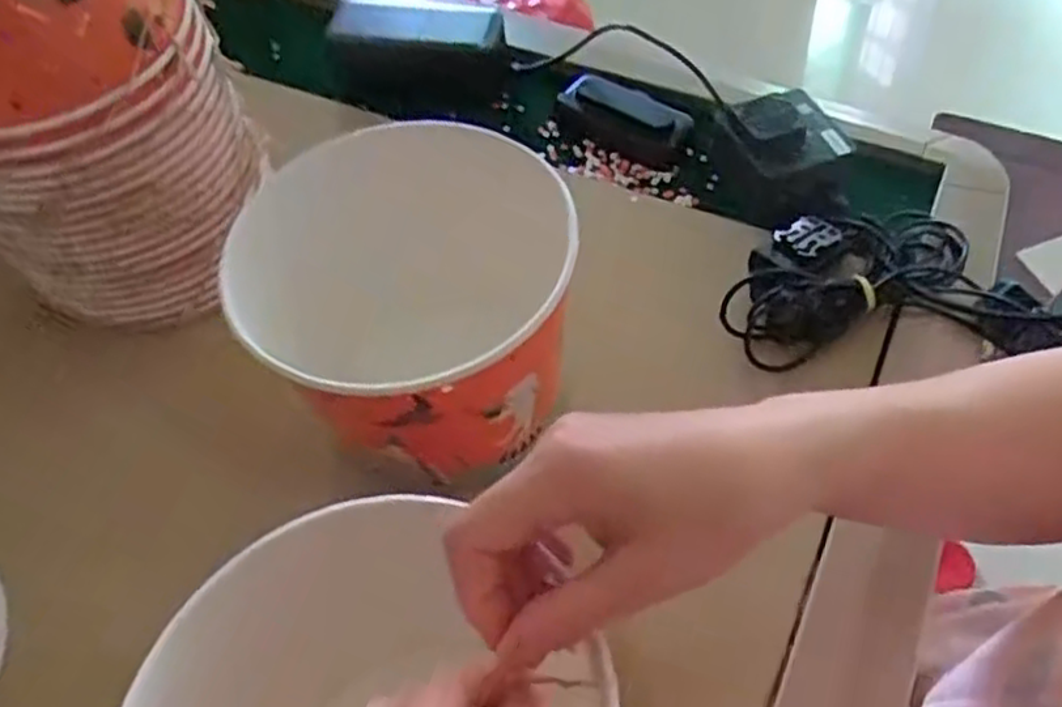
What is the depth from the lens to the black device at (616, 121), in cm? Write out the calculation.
Opposite edges: (559, 93), (684, 151)
Physical span across the view ≈ 10.3 cm
Span in pixels = √((684 - 559)² + (151 - 93)²) = 138 px
Focal length ≈ 860 px
Distance from the camera = focal length × physical span / span in pixels = 860 × 10.3 / 138 = 64.2 cm
